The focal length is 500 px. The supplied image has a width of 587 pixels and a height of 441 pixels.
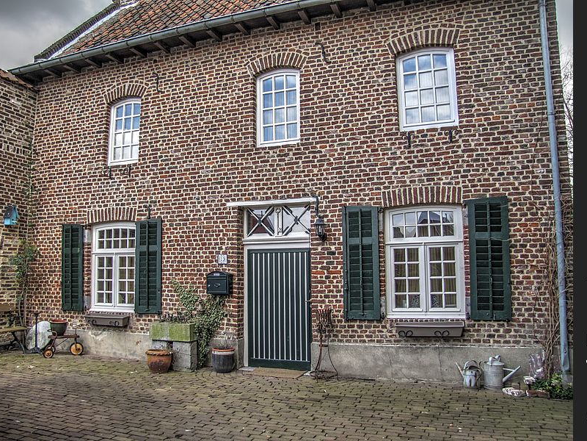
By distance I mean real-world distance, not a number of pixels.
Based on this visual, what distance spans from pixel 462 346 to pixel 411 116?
380cm

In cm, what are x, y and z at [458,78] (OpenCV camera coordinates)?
(265, -228, 796)

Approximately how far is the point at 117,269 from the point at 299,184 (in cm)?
433

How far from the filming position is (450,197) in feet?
25.5

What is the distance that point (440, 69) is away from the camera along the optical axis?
8184 millimetres

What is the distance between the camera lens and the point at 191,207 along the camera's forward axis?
31.3ft

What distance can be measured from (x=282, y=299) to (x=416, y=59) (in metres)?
4.72

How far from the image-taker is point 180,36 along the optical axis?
9572 millimetres

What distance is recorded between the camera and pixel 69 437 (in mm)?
5420

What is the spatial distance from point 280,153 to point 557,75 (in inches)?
181

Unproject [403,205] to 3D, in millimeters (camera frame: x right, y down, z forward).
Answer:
(1783, -244, 8057)

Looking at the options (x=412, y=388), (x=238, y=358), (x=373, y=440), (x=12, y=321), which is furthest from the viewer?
(x=12, y=321)

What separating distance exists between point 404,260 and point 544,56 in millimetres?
3758

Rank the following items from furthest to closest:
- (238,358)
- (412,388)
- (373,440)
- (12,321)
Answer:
(12,321), (238,358), (412,388), (373,440)

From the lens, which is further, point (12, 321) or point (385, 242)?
point (12, 321)

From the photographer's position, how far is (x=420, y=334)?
766 centimetres

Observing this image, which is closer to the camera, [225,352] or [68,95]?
[225,352]

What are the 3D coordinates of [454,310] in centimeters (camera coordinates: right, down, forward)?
(253, 141, 777)

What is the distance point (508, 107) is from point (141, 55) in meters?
7.13

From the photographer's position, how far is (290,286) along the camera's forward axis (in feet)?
29.0

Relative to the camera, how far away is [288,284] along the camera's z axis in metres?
8.86

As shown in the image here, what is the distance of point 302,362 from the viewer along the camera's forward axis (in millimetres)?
8600

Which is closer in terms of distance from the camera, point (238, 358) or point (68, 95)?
point (238, 358)
